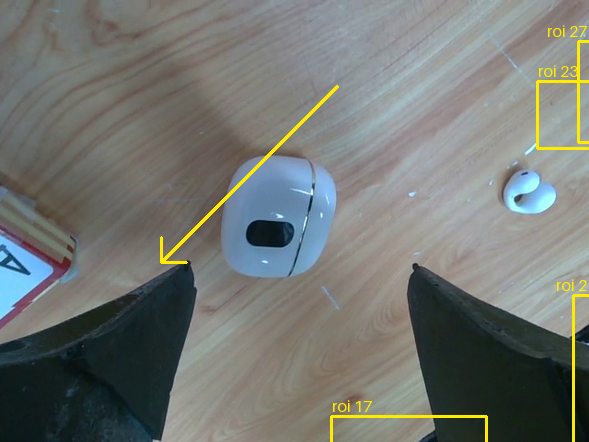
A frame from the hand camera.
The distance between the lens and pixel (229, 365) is 22.4 cm.
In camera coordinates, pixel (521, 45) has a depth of 17.2 cm.
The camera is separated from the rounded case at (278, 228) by 15.6 cm.
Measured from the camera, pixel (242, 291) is 19.9 cm away.
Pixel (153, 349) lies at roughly 11.0 cm from the camera.
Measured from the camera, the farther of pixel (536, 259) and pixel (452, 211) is pixel (536, 259).
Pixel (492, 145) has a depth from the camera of 19.6 cm.
